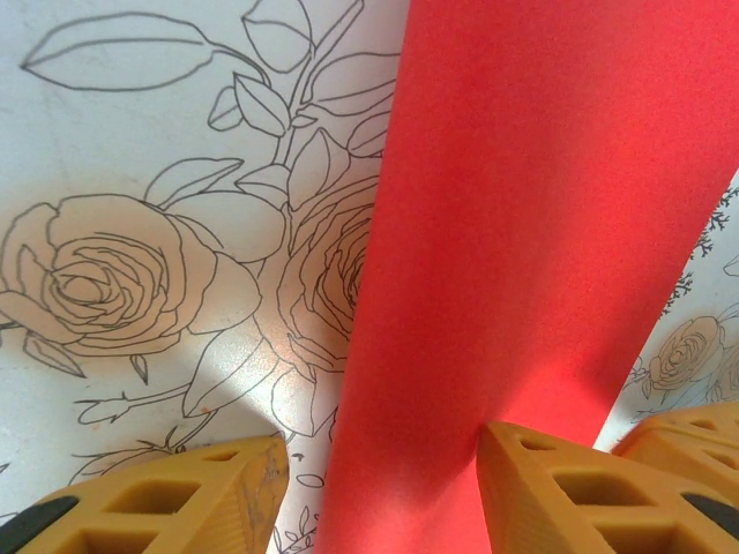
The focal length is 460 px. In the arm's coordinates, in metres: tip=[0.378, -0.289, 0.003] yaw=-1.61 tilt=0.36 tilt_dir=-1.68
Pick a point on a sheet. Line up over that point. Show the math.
Sheet: pixel (520, 231)
Where the gripper would land: (373, 446)
Gap right in the image ≈ 0.025 m
Gap up in the image ≈ 0.045 m
Image right, in the arm's axes = (cos(yaw), sin(yaw)) = (cos(-1.61), sin(-1.61)) = (-0.039, -0.999)
Image up, in the arm's axes = (-sin(yaw), cos(yaw)) = (0.999, -0.039)
Move = gap right × image right + gap up × image up = 0.025 × (-0.039, -0.999) + 0.045 × (0.999, -0.039) = (0.044, -0.027) m
New position = tip + move = (0.378, -0.289) + (0.044, -0.027) = (0.422, -0.316) m
Length of the move = √(0.044² + (-0.027)²) = 0.052 m
Lined up before moving (within 0.02 m)? 0.052 ≥ 0.02, so no
